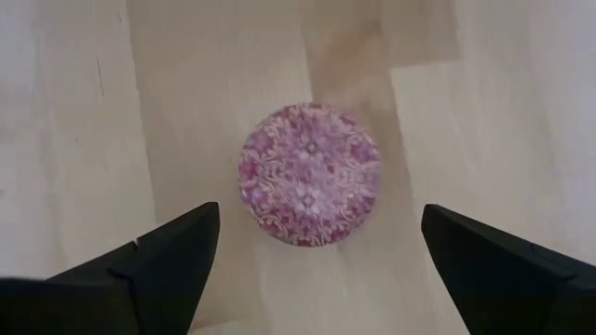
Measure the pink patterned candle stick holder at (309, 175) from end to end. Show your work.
Physical span: about 6.2 cm
Edges: (309, 103), (309, 246)
Span in the image = 246 - 103 = 143 px
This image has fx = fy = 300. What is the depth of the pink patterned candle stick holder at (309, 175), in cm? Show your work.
Depth = focal length * physical span / span in the image = 300 * 6.2 / 143 = 13.0 cm
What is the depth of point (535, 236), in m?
0.185
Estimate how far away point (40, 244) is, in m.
0.155
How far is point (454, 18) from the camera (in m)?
0.190
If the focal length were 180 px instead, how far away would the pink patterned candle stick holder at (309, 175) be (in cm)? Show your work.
Depth = focal length * physical span / span in the image = 180 * 6.2 / 143 = 7.8 cm
